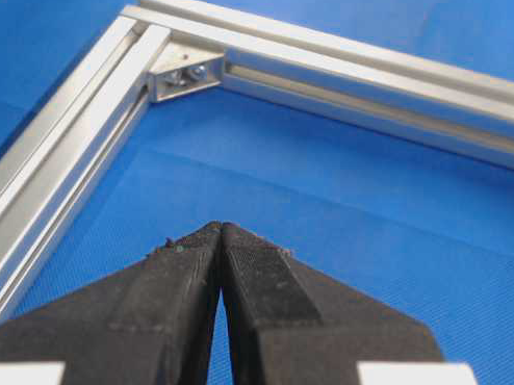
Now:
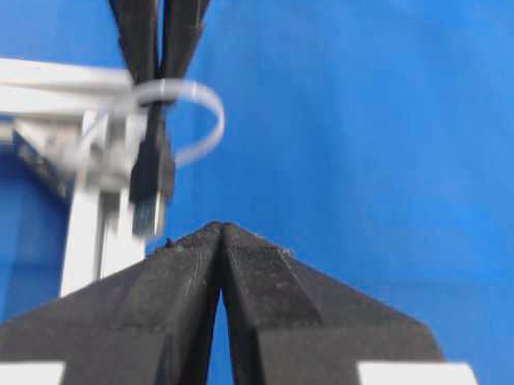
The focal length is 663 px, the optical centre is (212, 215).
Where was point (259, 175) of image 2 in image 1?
out of view
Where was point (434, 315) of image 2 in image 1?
out of view
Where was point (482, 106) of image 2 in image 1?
out of view
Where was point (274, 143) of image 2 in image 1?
out of view
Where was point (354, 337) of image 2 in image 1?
on the gripper
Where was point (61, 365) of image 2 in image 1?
on the gripper
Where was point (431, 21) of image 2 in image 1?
out of view
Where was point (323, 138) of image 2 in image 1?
out of view
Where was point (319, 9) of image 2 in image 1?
out of view
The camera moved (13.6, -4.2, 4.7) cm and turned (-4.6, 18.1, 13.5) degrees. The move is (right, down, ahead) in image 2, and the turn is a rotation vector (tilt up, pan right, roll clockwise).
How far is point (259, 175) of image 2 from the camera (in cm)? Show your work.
Same point in image 1: out of view, so can't triangulate
Estimated depth: about 32.1 cm
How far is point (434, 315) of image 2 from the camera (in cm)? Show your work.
Same point in image 1: out of view, so can't triangulate
Estimated depth: about 28.3 cm
